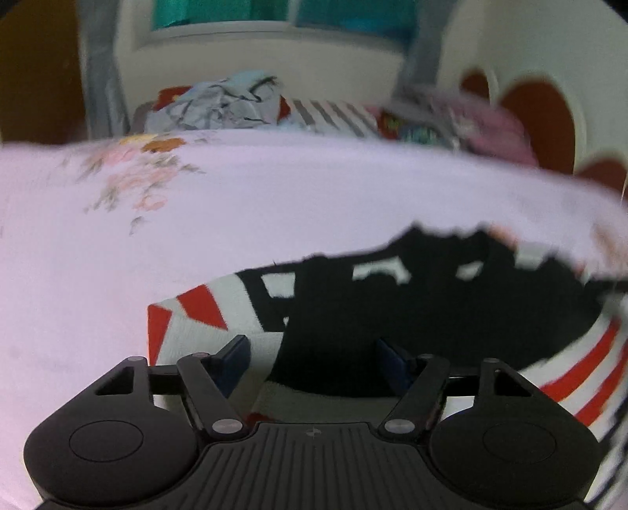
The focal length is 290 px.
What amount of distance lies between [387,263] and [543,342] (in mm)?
151

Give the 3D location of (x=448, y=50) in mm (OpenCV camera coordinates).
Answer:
(851, -1419, 1331)

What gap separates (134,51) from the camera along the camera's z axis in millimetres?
1016

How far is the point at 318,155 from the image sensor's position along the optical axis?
13.18 inches

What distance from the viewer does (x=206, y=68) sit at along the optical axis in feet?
4.021

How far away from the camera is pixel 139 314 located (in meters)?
0.161

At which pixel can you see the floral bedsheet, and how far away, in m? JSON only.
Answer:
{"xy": [236, 203], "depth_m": 0.248}

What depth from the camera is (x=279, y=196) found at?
263 millimetres

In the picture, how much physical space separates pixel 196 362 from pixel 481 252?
261 mm

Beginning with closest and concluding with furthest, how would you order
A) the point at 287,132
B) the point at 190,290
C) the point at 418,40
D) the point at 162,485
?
the point at 162,485
the point at 190,290
the point at 287,132
the point at 418,40

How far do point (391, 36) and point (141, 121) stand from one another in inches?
59.83

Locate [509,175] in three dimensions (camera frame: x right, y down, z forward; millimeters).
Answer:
(348, -173, 424)

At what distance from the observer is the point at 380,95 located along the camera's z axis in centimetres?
155.2

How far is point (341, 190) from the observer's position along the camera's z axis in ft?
0.944

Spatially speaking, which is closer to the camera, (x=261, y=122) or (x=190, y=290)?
(x=190, y=290)

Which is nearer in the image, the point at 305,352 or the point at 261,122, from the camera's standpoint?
the point at 305,352

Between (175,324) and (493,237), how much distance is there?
0.984ft

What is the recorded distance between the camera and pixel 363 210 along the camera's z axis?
0.269m
